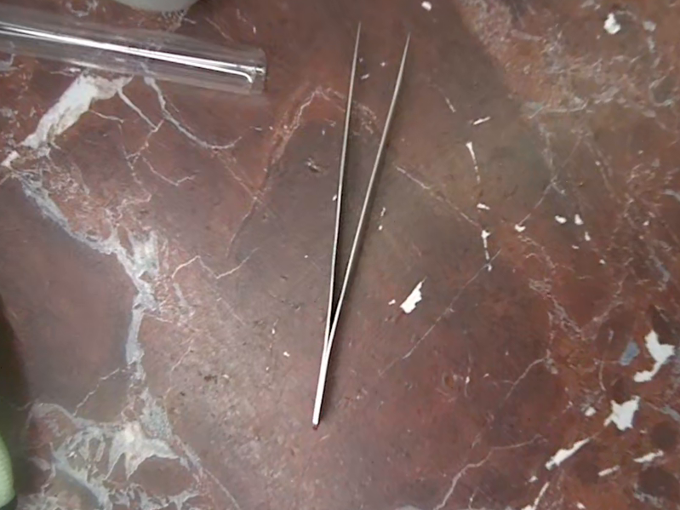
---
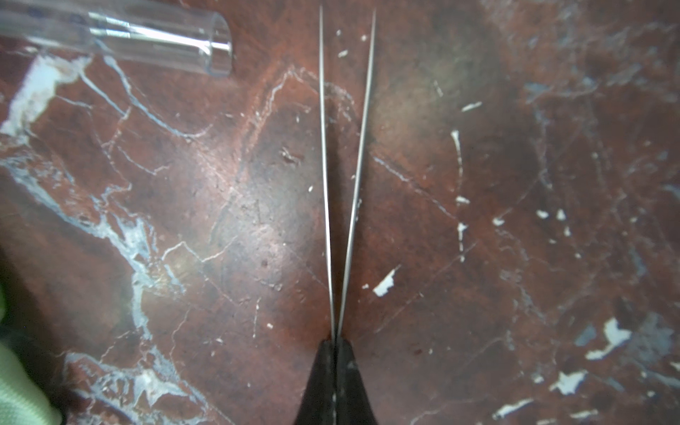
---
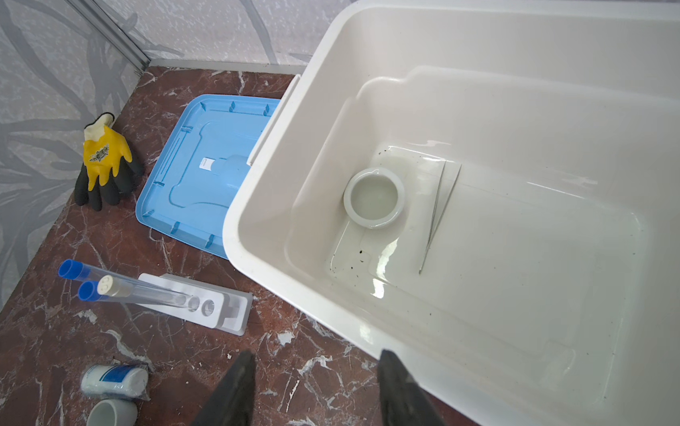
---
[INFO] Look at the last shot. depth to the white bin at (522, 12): 19 centimeters.
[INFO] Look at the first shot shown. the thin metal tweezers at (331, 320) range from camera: 21 centimeters.
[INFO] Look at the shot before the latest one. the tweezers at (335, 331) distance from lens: 10 centimeters.
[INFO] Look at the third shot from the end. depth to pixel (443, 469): 21 centimeters.
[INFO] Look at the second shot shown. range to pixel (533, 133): 8 centimeters.
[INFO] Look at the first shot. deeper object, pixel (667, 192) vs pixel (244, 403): Pixel (244, 403).
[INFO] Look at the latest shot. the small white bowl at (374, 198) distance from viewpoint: 35 centimeters.
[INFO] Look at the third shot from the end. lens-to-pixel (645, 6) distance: 19 centimeters.
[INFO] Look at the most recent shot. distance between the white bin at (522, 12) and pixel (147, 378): 53 centimeters.
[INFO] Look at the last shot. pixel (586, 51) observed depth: 20 centimeters.
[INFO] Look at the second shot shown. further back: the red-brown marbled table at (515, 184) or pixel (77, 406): Pixel (77, 406).
